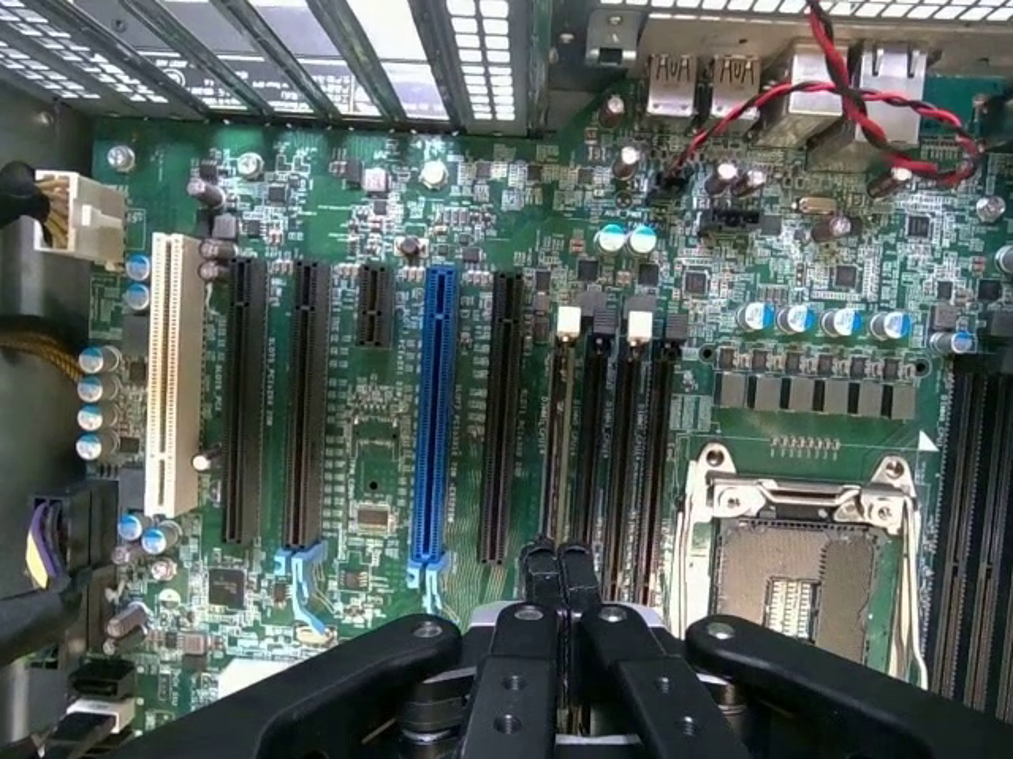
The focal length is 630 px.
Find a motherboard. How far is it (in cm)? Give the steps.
Location: (391, 356)
Endpoints: (83, 425), (950, 371)
Span in the image = √((950 − 83)² + (425 − 371)²) = 869 px
Actual span ≈ 27.1 cm
Distance = focal length × actual span ÷ span in the image = 630 × 27.1 ÷ 869 = 19.6 cm
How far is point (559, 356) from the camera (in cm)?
19.1
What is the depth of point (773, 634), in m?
0.102
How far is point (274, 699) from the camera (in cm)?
8.2
